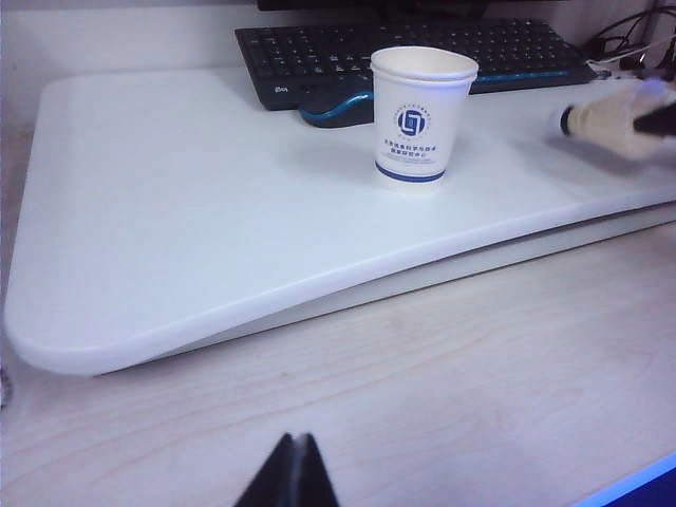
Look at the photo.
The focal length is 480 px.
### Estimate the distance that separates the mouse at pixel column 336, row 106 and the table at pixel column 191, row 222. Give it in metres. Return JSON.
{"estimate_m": 0.212}

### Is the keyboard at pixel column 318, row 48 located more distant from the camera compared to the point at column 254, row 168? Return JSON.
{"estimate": true}

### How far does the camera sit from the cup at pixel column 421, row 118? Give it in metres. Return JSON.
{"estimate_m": 0.320}

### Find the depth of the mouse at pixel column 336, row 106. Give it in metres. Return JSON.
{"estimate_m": 0.458}

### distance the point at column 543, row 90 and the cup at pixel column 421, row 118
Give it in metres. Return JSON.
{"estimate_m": 0.337}

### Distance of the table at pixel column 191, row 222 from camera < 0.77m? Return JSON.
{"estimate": true}

